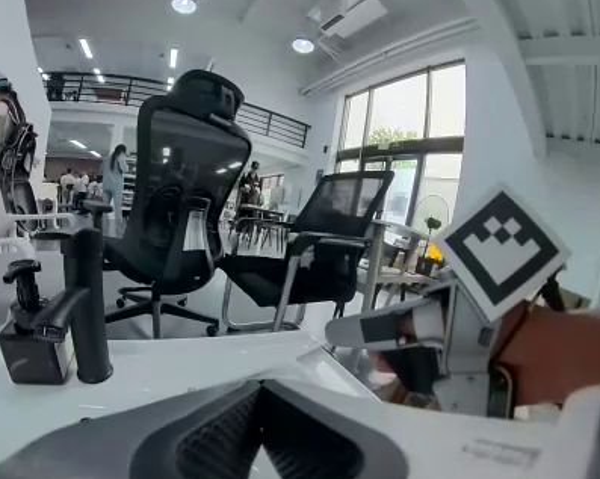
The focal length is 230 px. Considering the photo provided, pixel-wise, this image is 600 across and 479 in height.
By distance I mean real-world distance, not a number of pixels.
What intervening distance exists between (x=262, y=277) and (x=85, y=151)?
6462 millimetres

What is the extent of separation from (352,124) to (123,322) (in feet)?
19.193

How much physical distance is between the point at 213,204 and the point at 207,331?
0.649 meters

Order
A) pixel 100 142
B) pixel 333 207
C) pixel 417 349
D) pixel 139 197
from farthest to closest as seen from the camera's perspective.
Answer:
pixel 100 142 > pixel 333 207 > pixel 139 197 > pixel 417 349

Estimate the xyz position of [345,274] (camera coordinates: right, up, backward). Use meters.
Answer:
(0.196, -0.146, -0.974)

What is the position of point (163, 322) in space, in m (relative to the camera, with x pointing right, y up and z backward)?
(-0.719, -0.444, -1.022)

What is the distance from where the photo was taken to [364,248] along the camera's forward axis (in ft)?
2.982

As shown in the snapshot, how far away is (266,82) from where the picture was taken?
517.9cm

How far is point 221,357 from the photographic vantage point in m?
0.277

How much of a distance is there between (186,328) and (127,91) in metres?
5.732

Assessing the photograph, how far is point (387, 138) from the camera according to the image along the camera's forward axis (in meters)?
4.612

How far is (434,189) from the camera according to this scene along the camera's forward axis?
3897 millimetres

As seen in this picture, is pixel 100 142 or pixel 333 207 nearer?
pixel 333 207

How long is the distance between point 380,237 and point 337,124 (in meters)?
5.198

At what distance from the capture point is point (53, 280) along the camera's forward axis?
0.371m

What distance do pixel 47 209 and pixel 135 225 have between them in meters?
3.512

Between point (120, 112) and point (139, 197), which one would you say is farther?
point (120, 112)

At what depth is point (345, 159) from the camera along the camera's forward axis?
540.5cm

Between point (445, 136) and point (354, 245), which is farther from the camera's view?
point (445, 136)

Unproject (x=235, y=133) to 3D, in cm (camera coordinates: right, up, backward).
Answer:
(-23.8, 41.7, -82.5)

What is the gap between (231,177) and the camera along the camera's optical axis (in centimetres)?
92.2

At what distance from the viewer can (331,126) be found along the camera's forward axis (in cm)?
537.3

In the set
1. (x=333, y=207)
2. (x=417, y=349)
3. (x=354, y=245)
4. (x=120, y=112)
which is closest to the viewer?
(x=417, y=349)
